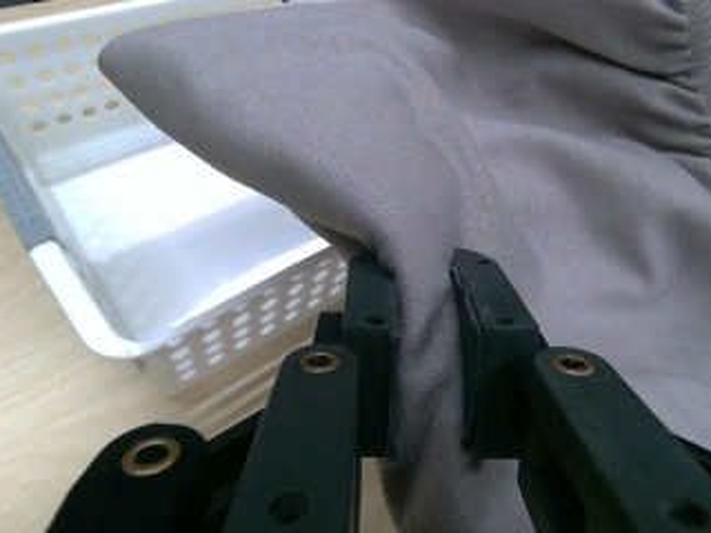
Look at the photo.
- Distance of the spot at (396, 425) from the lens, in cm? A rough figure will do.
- Its depth is about 9 cm.
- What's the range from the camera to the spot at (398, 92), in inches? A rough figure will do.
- 5 in from the camera.
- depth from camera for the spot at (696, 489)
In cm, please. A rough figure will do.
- Looks like 5 cm.
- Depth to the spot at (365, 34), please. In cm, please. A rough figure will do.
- Its depth is about 14 cm.
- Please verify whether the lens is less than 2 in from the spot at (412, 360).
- no
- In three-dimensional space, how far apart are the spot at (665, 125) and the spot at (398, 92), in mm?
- It comes to 111 mm.
